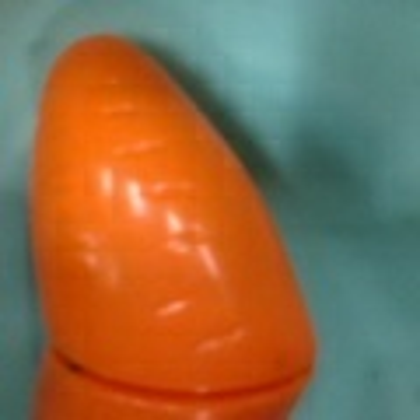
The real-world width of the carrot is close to 0.03 m.
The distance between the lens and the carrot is 0.06 m.
